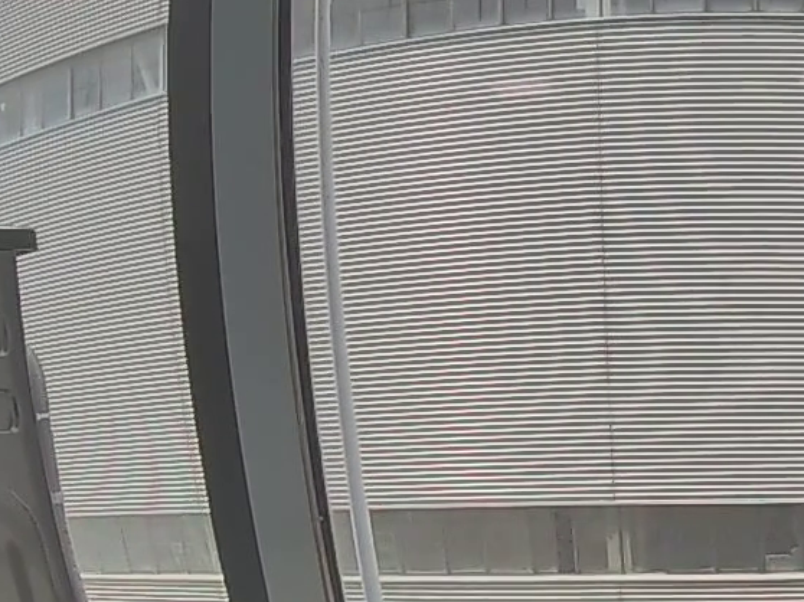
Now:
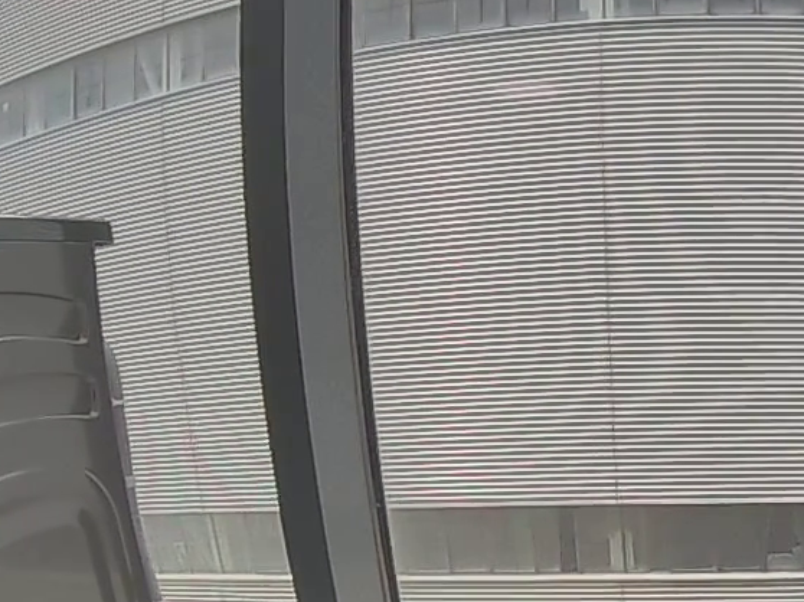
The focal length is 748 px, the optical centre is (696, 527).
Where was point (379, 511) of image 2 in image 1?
[322, 524]
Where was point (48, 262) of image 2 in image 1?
out of view
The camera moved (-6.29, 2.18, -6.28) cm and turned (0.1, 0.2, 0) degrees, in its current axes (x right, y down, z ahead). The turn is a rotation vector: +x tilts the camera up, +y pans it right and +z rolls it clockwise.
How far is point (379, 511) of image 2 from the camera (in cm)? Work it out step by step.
In image 1: (322, 524)
Lens distortion: too large to triangulate
Estimated depth ≈ 104.6 cm
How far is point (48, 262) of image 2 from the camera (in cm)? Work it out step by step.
In image 1: out of view, so can't triangulate
Estimated depth ≈ 60.1 cm
